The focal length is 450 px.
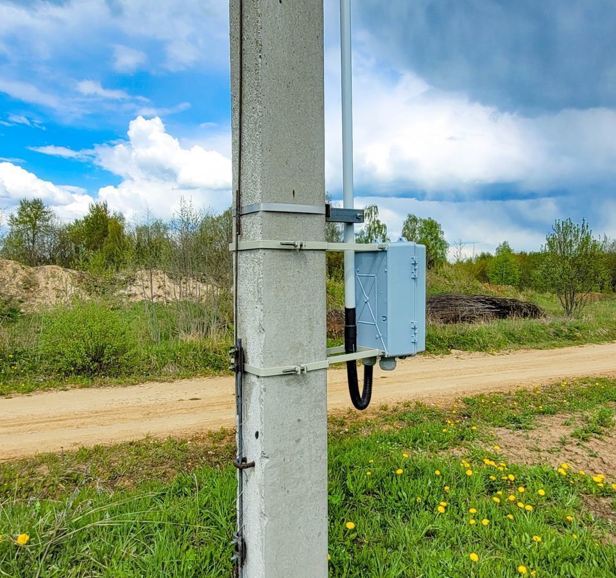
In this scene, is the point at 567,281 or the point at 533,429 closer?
the point at 533,429

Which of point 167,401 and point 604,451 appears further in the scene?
point 167,401

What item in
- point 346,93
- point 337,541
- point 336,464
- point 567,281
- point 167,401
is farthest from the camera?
point 567,281

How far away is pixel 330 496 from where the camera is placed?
335 cm

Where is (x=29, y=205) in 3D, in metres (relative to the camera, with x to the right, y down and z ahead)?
(-13.40, -4.00, 21.78)

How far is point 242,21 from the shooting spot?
84.7 inches

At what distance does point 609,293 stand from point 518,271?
4.70 m

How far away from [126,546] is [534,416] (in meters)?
4.91

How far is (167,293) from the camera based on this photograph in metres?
10.9

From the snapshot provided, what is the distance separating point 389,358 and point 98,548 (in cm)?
207

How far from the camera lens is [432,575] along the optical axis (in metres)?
2.60

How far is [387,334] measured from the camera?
268cm

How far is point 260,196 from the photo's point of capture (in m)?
2.07

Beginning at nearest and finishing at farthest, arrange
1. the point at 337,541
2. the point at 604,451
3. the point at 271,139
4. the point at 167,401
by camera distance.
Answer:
1. the point at 271,139
2. the point at 337,541
3. the point at 604,451
4. the point at 167,401

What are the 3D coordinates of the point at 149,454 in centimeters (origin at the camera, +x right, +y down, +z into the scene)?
(-157, 163, 446)

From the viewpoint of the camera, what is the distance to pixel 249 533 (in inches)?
88.6

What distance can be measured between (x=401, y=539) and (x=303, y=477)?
3.83 ft

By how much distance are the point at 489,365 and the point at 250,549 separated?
7753 millimetres

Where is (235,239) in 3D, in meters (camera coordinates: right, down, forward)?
(-0.37, -0.25, 2.28)

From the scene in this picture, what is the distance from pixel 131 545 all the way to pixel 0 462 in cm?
251

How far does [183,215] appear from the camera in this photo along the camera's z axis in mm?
10914

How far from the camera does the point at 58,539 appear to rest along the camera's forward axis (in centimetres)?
270

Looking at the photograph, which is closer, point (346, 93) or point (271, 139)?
point (271, 139)
